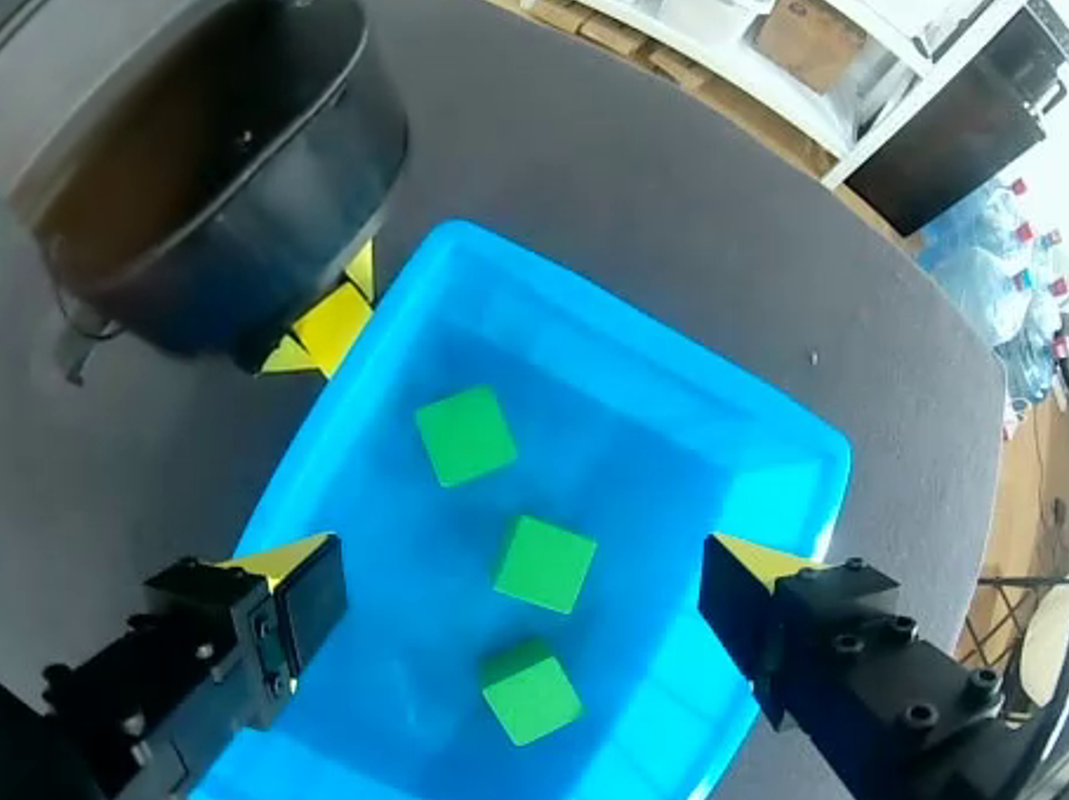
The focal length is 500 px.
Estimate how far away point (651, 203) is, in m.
0.25
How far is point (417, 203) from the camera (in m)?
0.23
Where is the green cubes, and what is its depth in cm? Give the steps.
Position in the image: (467, 436)
Opposite edges: (451, 395), (482, 476)
Size in pixels = sqrt((482 - 451)^2 + (476 - 395)^2) = 87 px
Actual size ≈ 3.1 cm
Distance = focal length * actual size / size in pixels = 500 * 3.1 / 87 = 17.8 cm
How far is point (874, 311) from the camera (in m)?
0.26
